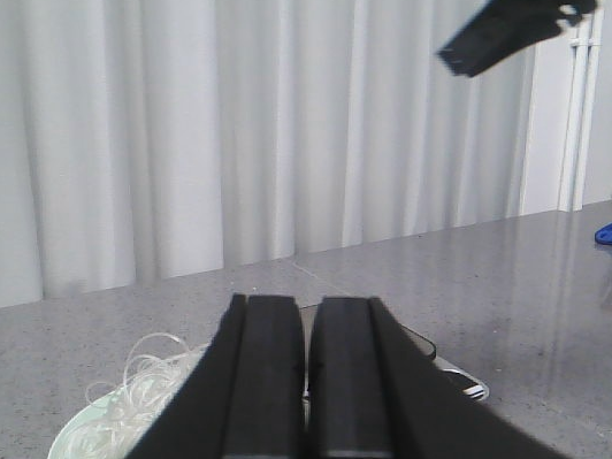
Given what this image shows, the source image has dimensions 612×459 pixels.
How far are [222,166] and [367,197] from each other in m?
0.281

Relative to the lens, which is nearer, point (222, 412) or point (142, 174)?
point (222, 412)

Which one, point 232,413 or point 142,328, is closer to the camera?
point 232,413

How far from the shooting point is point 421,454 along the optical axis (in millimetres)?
69

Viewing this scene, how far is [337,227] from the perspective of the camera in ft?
3.095

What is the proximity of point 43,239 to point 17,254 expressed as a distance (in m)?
0.038

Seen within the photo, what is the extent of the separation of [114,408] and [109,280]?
0.366 m

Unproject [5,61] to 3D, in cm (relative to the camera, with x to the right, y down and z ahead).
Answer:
(-33.6, -18.8, 63.0)

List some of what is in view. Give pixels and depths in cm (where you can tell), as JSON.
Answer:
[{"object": "scale", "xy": [464, 388]}, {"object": "vermicelli", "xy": [124, 405], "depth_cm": 39.8}]

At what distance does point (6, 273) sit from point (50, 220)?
79 mm

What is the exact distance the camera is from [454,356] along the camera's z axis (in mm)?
576

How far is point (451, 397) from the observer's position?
3.18 inches

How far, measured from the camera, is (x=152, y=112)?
75.7 centimetres

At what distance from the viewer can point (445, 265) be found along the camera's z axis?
856 mm

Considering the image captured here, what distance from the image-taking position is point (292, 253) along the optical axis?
2.954 ft

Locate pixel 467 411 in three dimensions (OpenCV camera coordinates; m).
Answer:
(0.022, 0.024, 0.078)

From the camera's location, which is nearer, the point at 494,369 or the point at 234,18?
the point at 494,369

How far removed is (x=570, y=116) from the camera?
117.7 centimetres
